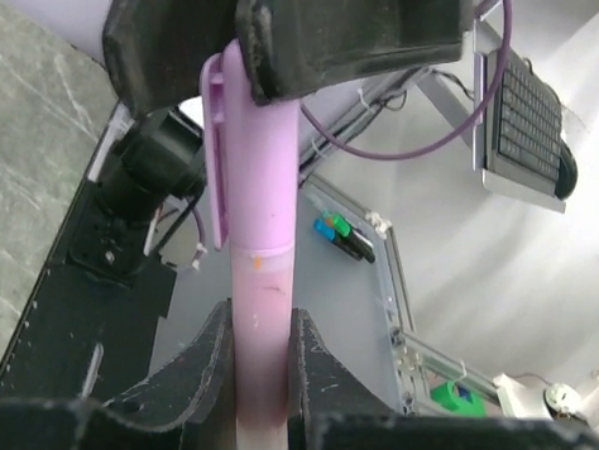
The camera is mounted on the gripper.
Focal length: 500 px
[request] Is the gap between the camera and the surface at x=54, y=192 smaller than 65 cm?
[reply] Yes
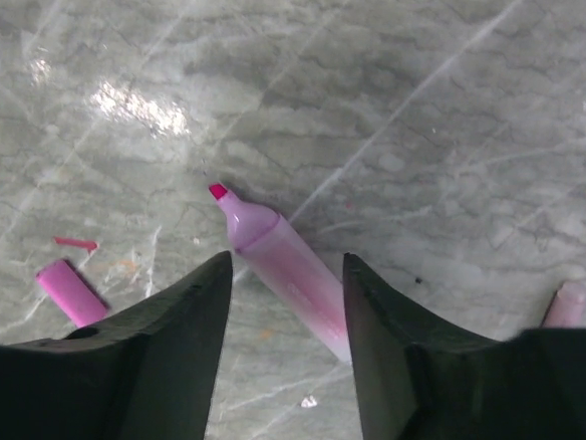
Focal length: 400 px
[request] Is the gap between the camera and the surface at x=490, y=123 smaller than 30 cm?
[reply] Yes
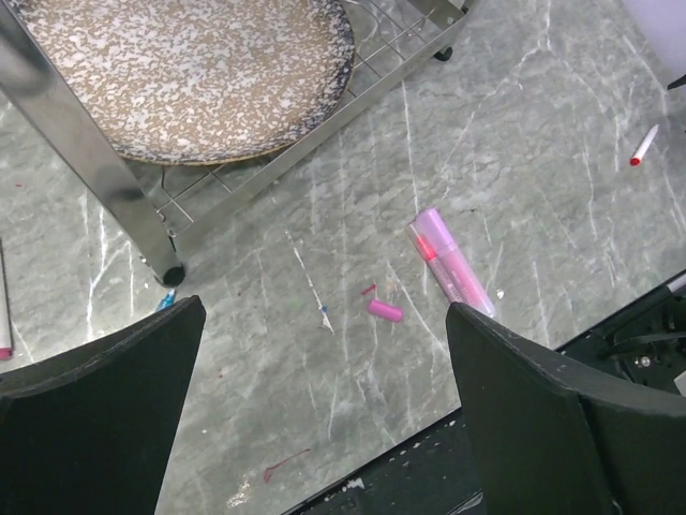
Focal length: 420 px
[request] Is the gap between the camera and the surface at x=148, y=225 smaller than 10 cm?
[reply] No
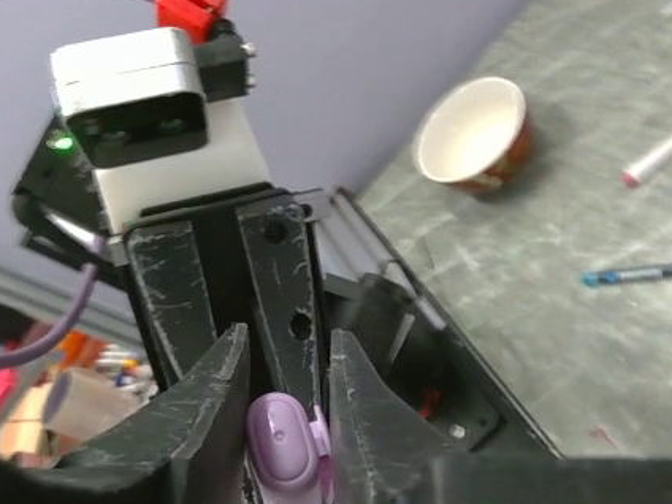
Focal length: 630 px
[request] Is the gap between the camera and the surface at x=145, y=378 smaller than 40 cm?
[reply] No
